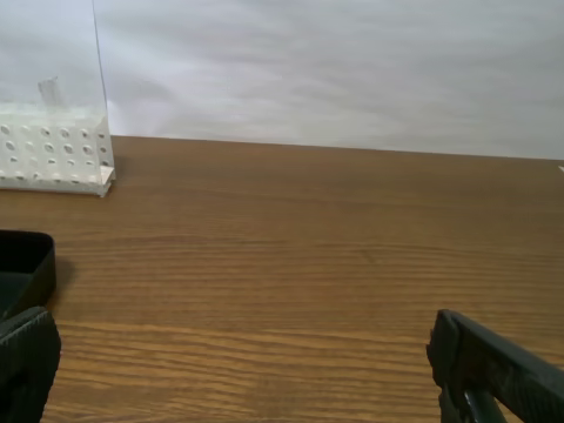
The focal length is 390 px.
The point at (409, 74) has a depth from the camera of 58.2 cm.
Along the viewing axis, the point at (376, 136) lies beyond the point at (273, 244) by 22.8 cm.
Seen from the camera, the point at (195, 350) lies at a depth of 28.4 cm.
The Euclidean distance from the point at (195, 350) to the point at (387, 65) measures 47.9 cm.
